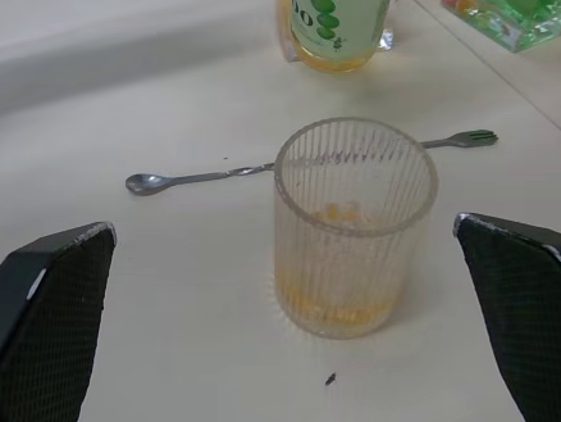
Input: Please tell me whether the spot at 167,18 or the spot at 278,394 is farther from the camera.
1: the spot at 278,394 2: the spot at 167,18
Output: 2
Input: Depth reading at the spot at 137,137?
1: 0.19 m 2: 0.35 m
Output: 2
Input: What distance separates the spot at 82,348 from the camera?
1: 0.04 m 2: 0.36 m 3: 0.17 m 4: 0.08 m
Output: 4
Input: Looking at this photo, is the spot at 232,103 or the spot at 273,302 farther from where the picture was taken?
1: the spot at 273,302 2: the spot at 232,103
Output: 2
Input: How far is the spot at 273,302 to the spot at 278,394?
1: 0.07 m 2: 0.05 m 3: 0.03 m 4: 0.02 m
Output: 2
Input: What's the distance between the spot at 232,103 and the spot at 14,346?
1: 0.18 m 2: 0.33 m
Output: 2
